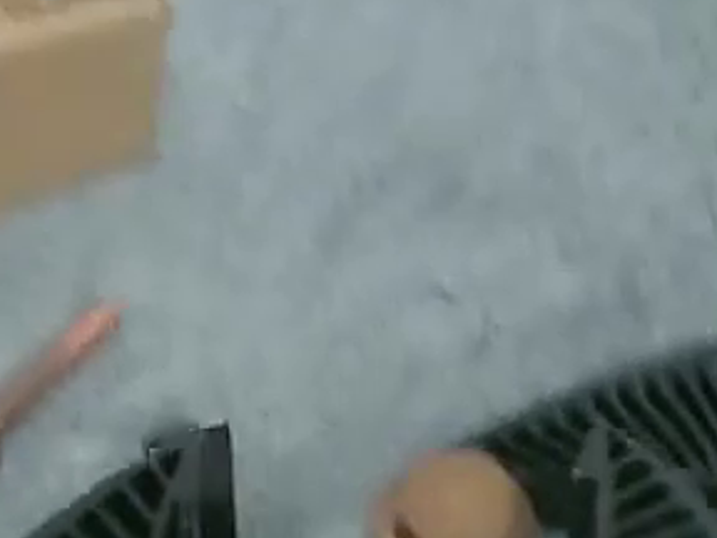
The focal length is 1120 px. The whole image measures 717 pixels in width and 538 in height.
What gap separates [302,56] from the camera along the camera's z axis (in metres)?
0.476

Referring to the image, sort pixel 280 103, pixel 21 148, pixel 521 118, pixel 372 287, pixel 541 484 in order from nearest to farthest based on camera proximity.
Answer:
1. pixel 541 484
2. pixel 21 148
3. pixel 372 287
4. pixel 280 103
5. pixel 521 118

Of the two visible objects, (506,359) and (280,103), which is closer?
(506,359)

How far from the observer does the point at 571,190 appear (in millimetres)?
452

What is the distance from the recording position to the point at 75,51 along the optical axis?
0.345m

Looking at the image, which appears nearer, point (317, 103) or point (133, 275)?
point (133, 275)

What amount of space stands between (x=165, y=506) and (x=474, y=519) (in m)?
0.047

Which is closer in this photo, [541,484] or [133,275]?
[541,484]

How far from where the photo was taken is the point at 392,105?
0.465 meters

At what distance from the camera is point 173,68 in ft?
1.477

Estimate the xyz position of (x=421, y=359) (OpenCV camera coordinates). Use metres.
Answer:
(0.021, 0.030, 0.370)

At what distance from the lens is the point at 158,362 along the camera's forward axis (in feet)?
1.126

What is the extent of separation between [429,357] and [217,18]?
19.4 centimetres

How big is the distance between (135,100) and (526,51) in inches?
8.33

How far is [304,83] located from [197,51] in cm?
4.6

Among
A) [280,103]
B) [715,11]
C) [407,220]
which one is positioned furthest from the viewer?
[715,11]

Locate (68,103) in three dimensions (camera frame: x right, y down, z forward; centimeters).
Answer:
(-9.3, -5.3, 35.8)

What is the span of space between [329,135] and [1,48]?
0.150m

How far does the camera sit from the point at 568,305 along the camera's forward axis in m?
0.405

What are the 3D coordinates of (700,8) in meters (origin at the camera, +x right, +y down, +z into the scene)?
(0.174, -0.132, 0.583)

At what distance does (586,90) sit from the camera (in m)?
0.507

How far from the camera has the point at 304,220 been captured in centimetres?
40.4

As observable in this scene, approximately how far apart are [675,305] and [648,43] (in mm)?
178
